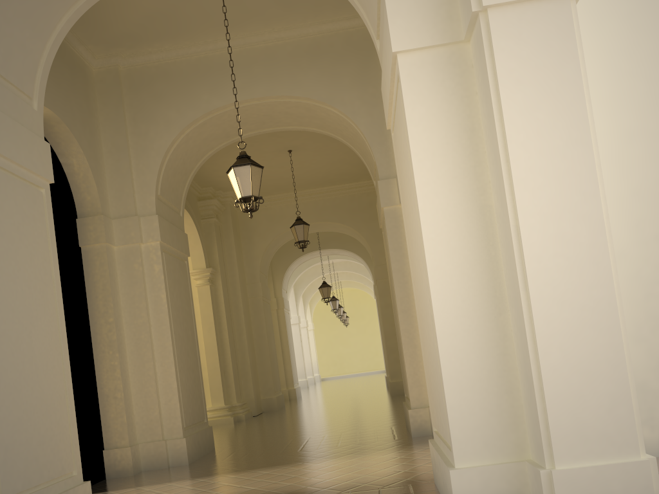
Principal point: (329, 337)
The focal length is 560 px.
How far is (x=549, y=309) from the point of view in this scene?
12.3 ft

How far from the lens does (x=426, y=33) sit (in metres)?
4.23

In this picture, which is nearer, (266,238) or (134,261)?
(134,261)

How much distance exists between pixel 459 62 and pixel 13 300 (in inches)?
168

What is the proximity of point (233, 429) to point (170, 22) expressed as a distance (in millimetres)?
8441

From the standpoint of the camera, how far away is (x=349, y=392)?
71.9 feet

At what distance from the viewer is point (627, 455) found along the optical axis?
369cm

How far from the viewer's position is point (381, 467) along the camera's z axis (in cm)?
664

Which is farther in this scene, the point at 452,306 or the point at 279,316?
the point at 279,316

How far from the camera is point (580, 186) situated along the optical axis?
3.76 metres

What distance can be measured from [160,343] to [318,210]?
31.8 ft

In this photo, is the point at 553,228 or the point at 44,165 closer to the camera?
the point at 553,228

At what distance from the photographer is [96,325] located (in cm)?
863

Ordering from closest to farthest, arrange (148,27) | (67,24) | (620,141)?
(620,141) → (67,24) → (148,27)

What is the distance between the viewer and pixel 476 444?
13.6 feet

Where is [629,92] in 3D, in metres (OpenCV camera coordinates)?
(2.94, -2.40, 5.52)

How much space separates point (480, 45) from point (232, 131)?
6807 mm

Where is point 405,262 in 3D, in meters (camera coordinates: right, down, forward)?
(1.17, -1.15, 8.71)

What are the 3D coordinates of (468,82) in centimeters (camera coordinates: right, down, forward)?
(105, -191, 424)

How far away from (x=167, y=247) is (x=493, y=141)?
6.60m

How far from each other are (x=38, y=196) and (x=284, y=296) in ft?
55.8

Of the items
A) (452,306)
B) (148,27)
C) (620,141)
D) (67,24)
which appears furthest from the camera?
(148,27)

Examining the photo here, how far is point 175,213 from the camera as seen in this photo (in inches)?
393
